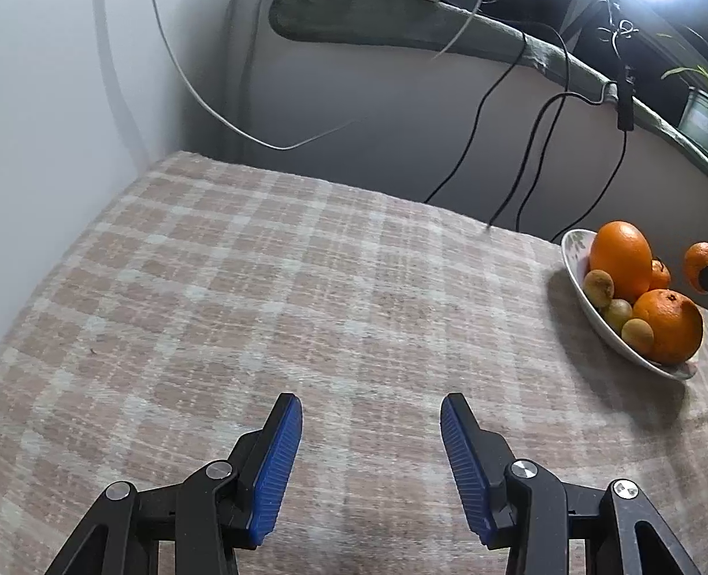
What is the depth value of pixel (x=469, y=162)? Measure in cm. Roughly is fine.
42 cm
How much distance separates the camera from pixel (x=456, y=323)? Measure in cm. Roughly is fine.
22 cm
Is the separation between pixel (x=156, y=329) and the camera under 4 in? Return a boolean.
false
